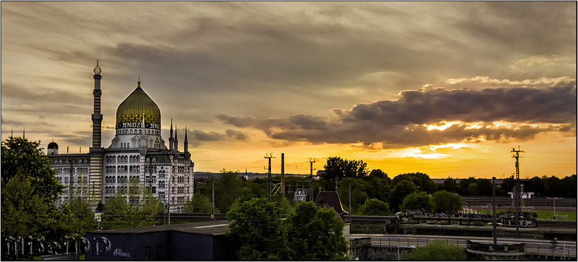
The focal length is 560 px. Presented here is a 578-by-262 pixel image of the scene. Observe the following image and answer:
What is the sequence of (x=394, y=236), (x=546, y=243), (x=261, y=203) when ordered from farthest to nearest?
(x=394, y=236) > (x=546, y=243) > (x=261, y=203)

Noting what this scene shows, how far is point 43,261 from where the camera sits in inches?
1676

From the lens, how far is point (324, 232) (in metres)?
44.1

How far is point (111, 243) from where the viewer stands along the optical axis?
43594 millimetres

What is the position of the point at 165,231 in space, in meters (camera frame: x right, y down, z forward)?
(-10.07, 8.22, 45.62)

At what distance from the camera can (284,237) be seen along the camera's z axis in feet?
139

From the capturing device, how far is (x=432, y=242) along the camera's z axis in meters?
53.4

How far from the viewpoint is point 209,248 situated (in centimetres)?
4359

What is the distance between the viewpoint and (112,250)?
43.4m

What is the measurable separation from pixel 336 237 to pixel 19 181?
24479 millimetres

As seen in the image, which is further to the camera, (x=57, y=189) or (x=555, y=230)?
(x=555, y=230)

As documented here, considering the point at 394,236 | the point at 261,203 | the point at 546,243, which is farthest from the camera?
the point at 394,236

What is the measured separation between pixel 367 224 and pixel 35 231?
47416 mm

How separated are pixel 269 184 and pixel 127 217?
19.7 metres

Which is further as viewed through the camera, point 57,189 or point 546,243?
point 546,243

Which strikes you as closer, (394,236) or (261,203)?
(261,203)

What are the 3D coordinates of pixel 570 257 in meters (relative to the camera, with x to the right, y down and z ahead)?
(24.67, 11.10, 48.94)

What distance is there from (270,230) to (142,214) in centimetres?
3642

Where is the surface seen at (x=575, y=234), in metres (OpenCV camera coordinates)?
(31.90, 11.51, 62.12)

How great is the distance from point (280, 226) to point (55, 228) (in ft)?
56.2

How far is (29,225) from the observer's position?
41.2 meters

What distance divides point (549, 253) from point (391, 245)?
1517 cm

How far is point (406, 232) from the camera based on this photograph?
73.2 m
